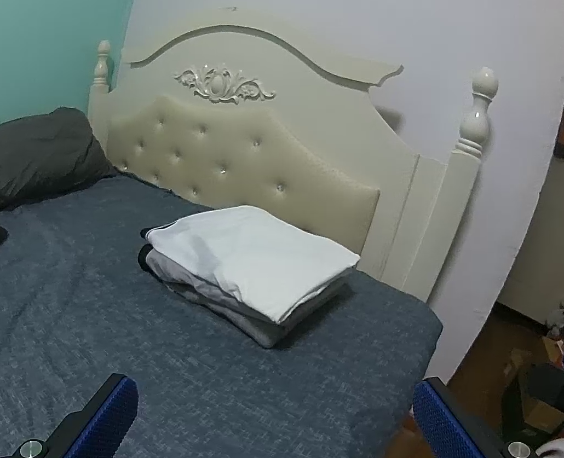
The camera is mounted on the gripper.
The point at [156, 132] sits 1074 mm from the camera.
The camera is separated from the point at [370, 114] by 733 mm.
A string stretched from the point at [370, 114] to the point at [531, 329] would measure 2008 mm.
In the real scene, the point at [163, 400] and the point at [452, 207] are separated by 674 mm, point to point.
A straight line from the point at [308, 162] to the point at [286, 215] would be 156 mm long.
Ranking the point at [286, 215] and the point at [163, 400] by depth, the farther comes out as the point at [286, 215].
